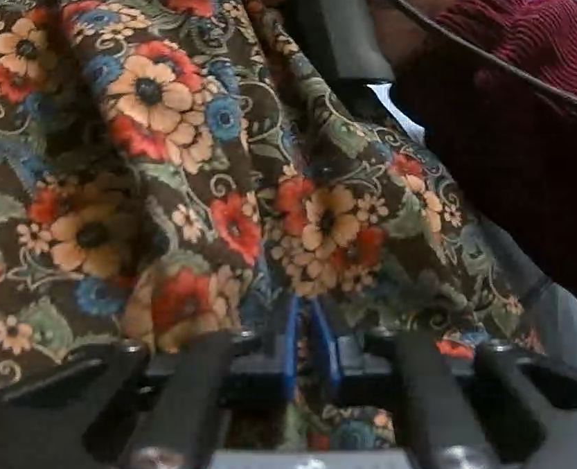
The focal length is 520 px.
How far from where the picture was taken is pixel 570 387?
76 millimetres

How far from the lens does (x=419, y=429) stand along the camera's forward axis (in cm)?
6.6

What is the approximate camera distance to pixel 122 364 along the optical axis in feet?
0.291

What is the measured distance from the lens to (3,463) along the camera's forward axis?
0.056 metres

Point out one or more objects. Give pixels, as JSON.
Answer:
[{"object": "brown floral garment", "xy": [20, 100]}]

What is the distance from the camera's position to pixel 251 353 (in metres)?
0.100

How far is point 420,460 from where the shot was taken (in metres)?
0.060

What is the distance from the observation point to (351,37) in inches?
8.07

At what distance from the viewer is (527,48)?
19.3 cm
